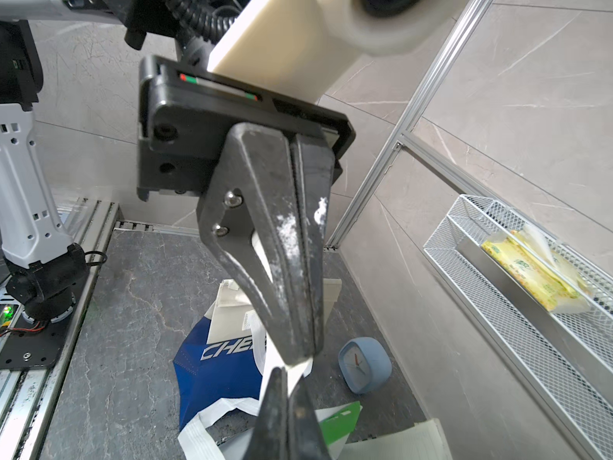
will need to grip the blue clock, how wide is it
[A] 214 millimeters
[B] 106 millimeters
[B]
